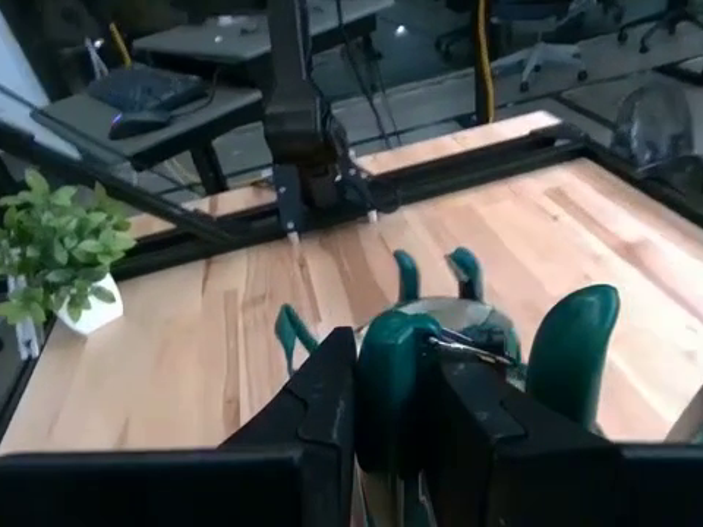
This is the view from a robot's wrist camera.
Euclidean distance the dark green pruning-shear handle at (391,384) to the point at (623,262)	48 centimetres
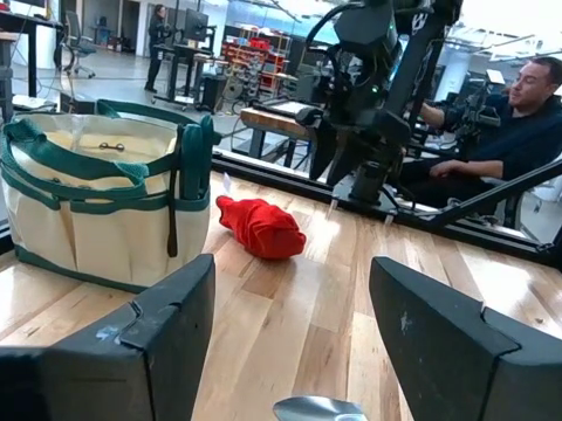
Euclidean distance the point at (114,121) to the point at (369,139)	31 centimetres
